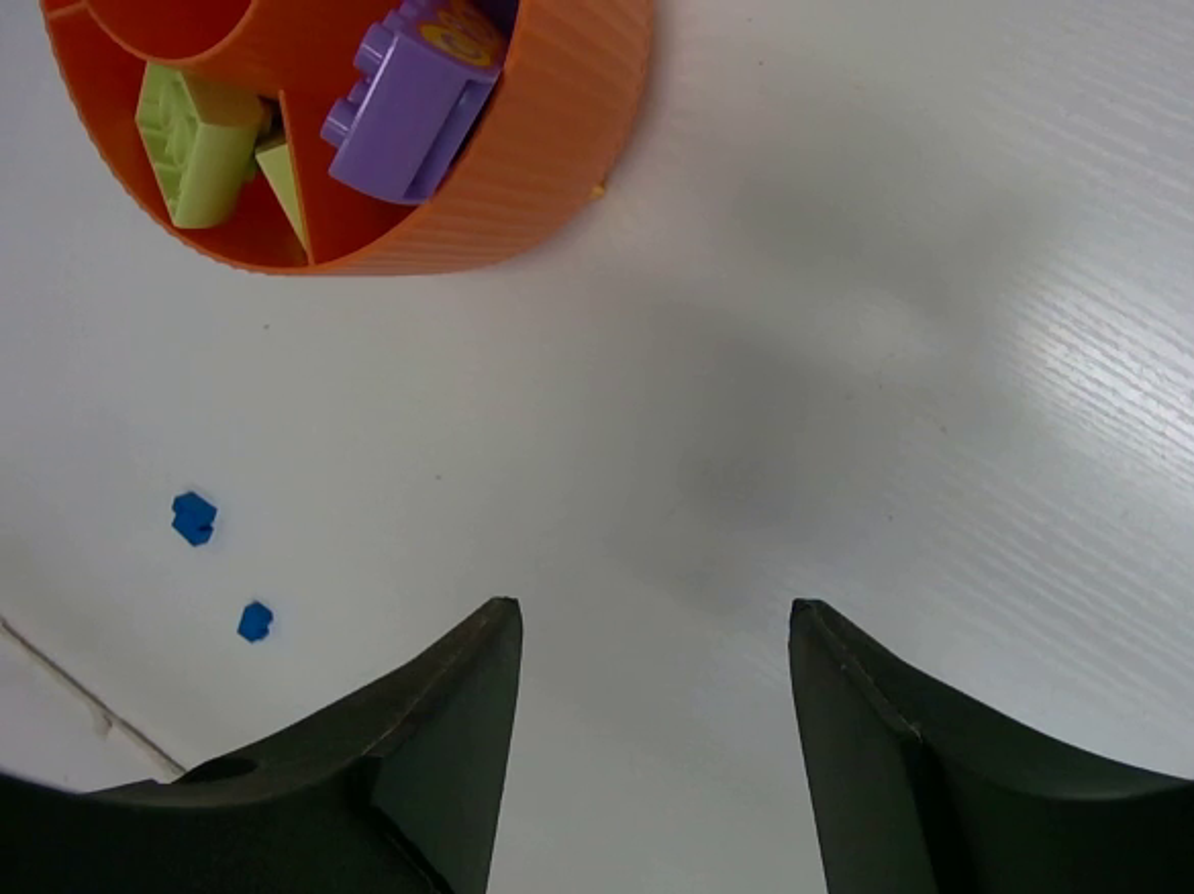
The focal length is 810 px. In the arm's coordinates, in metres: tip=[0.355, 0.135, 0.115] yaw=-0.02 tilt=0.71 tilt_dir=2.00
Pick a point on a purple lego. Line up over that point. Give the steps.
Purple lego: pixel (429, 62)
Spot straight below the gripper: (795, 481)
Error right in the picture ~ -0.047 m
Error up in the picture ~ 0.102 m
Picture right, in the arm's axes = (cos(yaw), sin(yaw)) = (cos(-0.02), sin(-0.02)) = (1.000, -0.020)
Picture up, in the arm's axes = (-sin(yaw), cos(yaw)) = (0.020, 1.000)
Move = error right * picture right + error up * picture up = -0.047 * (1.000, -0.020) + 0.102 * (0.020, 1.000) = (-0.045, 0.103) m
Target = tip + move = (0.355, 0.135) + (-0.045, 0.103) = (0.310, 0.238) m
Length of the move = sqrt((-0.045)**2 + 0.103**2) = 0.112 m
Lined up already (within 0.02 m)? 0.112 >= 0.02, so no
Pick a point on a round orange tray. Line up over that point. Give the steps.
Round orange tray: pixel (552, 133)
Spot straight below the gripper: (795, 481)
Error right in the picture ~ -0.049 m
Error up in the picture ~ 0.099 m
Picture right, in the arm's axes = (cos(yaw), sin(yaw)) = (cos(-0.02), sin(-0.02)) = (1.000, -0.020)
Picture up, in the arm's axes = (-sin(yaw), cos(yaw)) = (0.020, 1.000)
Move = error right * picture right + error up * picture up = -0.049 * (1.000, -0.020) + 0.099 * (0.020, 1.000) = (-0.047, 0.100) m
Target = tip + move = (0.355, 0.135) + (-0.047, 0.100) = (0.308, 0.235) m
Length of the move = sqrt((-0.047)**2 + 0.100**2) = 0.110 m
Lined up already (within 0.02 m)? 0.110 >= 0.02, so no
